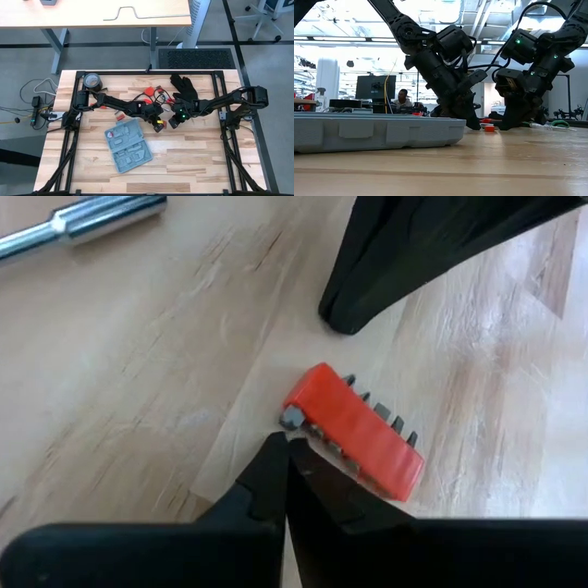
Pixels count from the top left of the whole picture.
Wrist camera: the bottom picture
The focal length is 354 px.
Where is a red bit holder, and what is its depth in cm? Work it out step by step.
Position in the image: (355, 431)
Edge pixels: (296, 385), (419, 474)
Size in pixels = sqrt((419 - 296)**2 + (474 - 385)**2) = 152 px
Physical size ~ 5.2 cm
Distance = focal length * physical size / size in pixels = 354 * 5.2 / 152 = 12.1 cm
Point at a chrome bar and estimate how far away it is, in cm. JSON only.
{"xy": [35, 237], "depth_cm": 9.3}
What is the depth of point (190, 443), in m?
0.105
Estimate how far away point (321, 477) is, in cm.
7.7
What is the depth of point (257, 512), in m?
0.061
